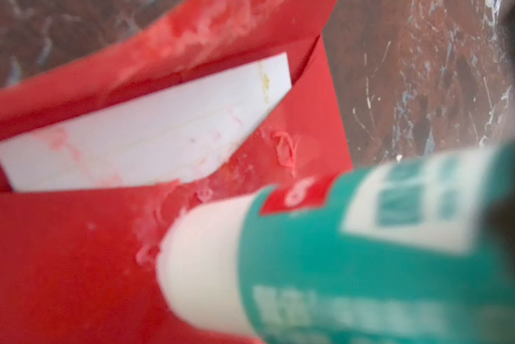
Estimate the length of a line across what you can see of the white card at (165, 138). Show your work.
Actual size ≈ 6.6 cm
Endpoints: (12, 187), (278, 104)
Apparent size = √((278 - 12)² + (187 - 104)²) = 279 px
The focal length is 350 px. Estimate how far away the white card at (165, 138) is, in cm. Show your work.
Distance = focal length · actual size / apparent size = 350 · 6.6 / 279 = 8.3 cm
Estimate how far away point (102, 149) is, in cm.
7.2
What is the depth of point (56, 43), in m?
0.069
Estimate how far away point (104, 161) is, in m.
0.073
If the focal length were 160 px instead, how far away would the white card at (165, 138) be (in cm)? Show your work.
Distance = focal length · actual size / apparent size = 160 · 6.6 / 279 = 3.8 cm
